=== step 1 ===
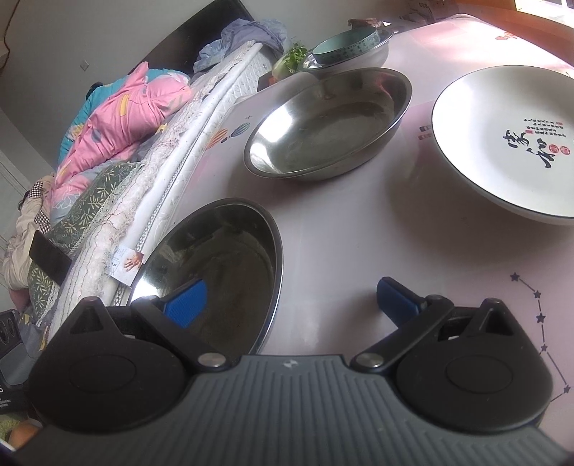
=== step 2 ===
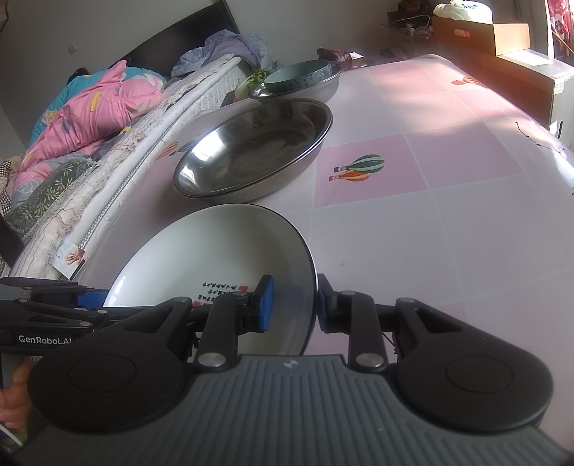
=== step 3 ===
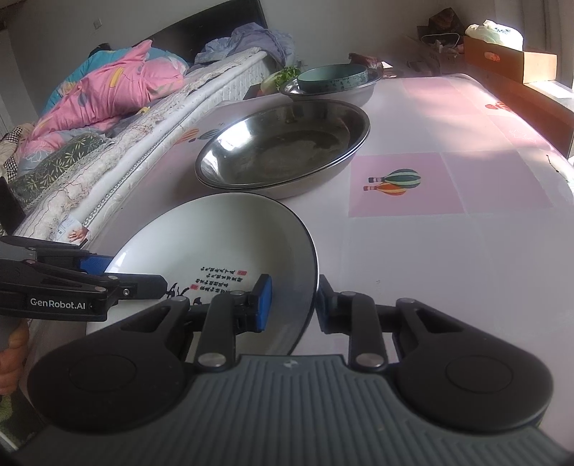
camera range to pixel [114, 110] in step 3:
71 cm
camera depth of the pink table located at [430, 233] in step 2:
17 cm
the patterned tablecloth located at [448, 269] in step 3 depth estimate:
16 cm
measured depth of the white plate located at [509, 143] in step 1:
16 cm
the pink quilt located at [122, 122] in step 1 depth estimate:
72 cm
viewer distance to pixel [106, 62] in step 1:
159 cm
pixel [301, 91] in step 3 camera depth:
38 cm
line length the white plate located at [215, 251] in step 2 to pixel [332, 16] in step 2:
182 cm
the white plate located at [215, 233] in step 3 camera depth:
20 cm
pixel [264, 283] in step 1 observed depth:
19 cm
